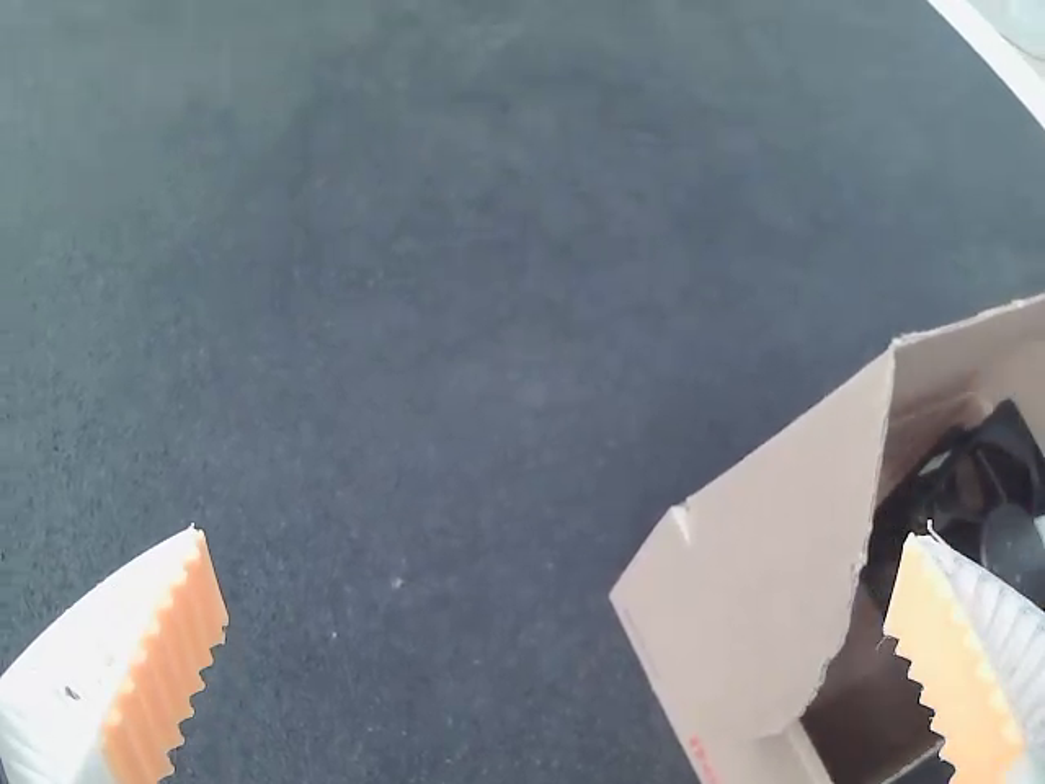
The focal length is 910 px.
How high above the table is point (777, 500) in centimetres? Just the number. 14.6
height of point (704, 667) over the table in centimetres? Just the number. 5.5
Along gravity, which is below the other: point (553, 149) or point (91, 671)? point (553, 149)
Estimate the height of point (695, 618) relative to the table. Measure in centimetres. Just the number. 6.8
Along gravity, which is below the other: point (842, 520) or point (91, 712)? point (842, 520)
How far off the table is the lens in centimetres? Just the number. 35.5
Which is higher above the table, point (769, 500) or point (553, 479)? point (769, 500)
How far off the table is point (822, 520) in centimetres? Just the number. 16.5
